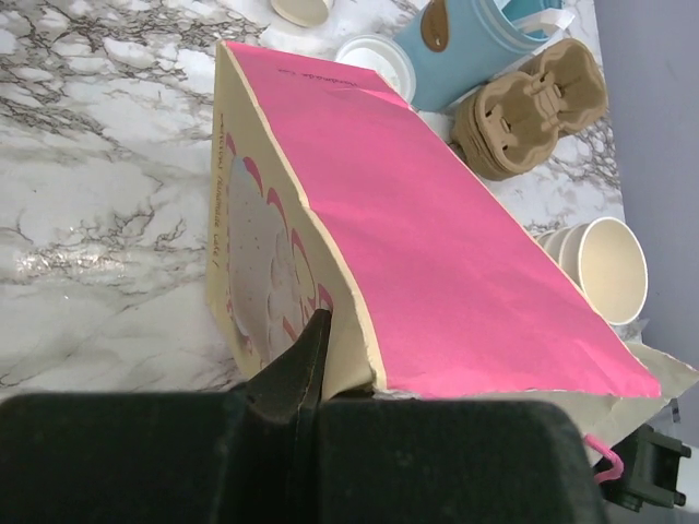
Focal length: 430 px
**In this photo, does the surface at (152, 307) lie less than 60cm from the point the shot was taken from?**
Yes

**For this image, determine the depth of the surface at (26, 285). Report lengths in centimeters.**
32.0cm or so.

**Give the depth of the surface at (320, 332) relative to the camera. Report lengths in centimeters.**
I'd estimate 11.9cm.

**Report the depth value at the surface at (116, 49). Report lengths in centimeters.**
36.6cm, roughly.

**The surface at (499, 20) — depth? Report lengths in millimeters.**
It's roughly 377mm from the lens.

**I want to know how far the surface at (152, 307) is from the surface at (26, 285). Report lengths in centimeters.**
8.9cm

